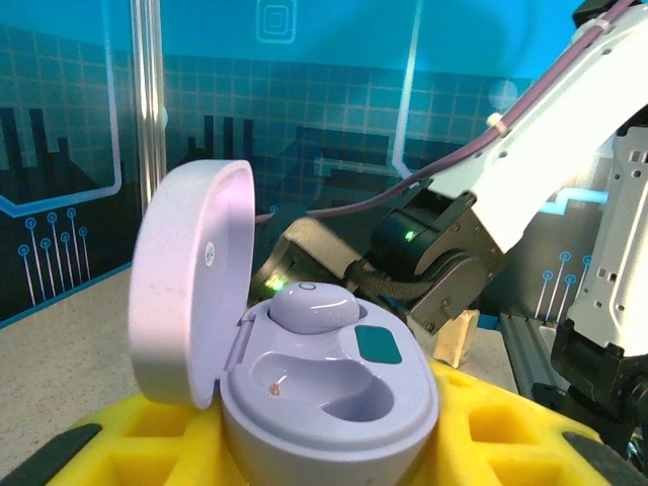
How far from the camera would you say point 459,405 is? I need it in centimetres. 7 centimetres
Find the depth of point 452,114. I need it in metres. 0.66 metres
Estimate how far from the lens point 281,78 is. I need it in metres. 0.72 metres
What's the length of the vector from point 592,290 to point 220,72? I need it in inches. 27 inches
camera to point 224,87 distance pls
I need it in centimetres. 75 centimetres
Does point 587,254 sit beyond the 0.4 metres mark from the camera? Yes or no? Yes
